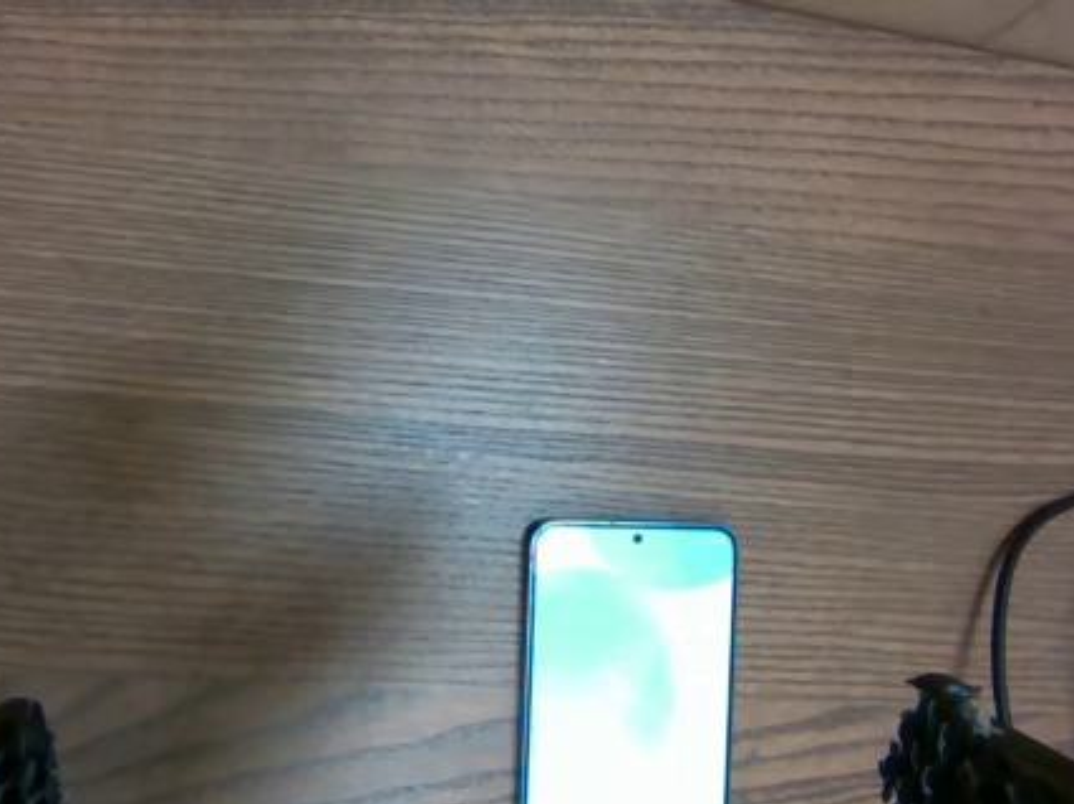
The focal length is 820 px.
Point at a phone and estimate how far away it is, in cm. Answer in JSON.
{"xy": [631, 580], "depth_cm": 28.0}
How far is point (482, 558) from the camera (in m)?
0.281
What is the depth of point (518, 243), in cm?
28.2
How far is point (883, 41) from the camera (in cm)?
30.4
